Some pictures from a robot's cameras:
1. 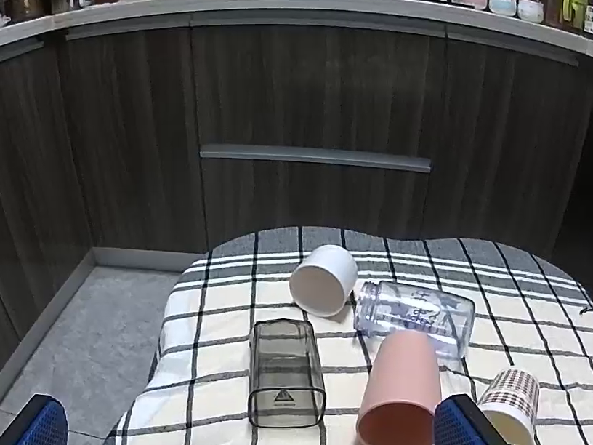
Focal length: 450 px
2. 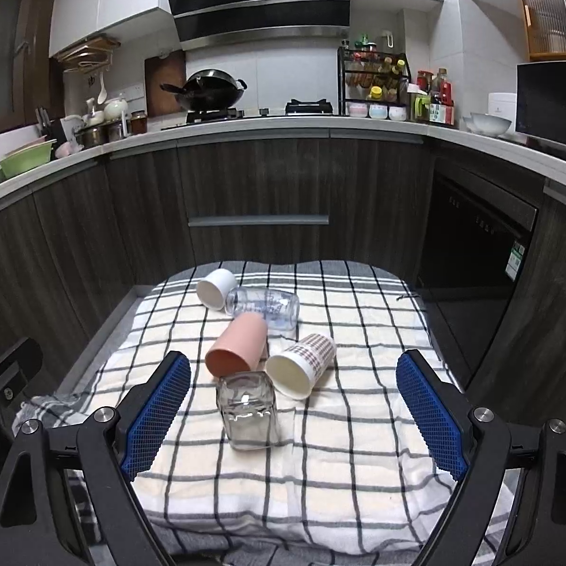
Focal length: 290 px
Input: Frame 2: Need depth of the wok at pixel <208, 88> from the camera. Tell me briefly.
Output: The depth is 1.044 m.
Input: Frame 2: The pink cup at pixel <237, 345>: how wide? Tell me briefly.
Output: Roughly 0.069 m.
